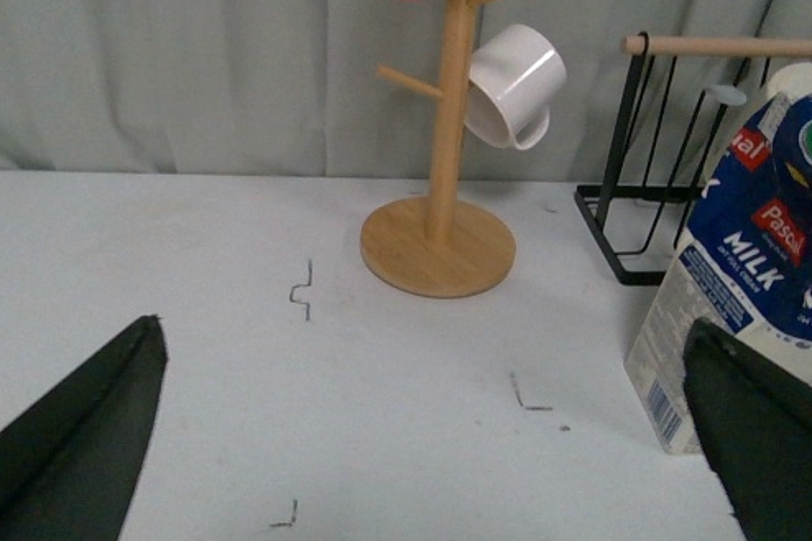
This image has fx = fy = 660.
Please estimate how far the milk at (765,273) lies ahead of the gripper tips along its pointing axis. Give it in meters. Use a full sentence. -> For the fingertips to be even with the milk at (765,273), the arm must advance 0.189 m.
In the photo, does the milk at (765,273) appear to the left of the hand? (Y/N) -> N
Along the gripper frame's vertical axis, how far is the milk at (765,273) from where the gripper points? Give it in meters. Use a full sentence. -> The up/down move of the end effector in its own frame that lines it up with the milk at (765,273) is 0.137 m down.
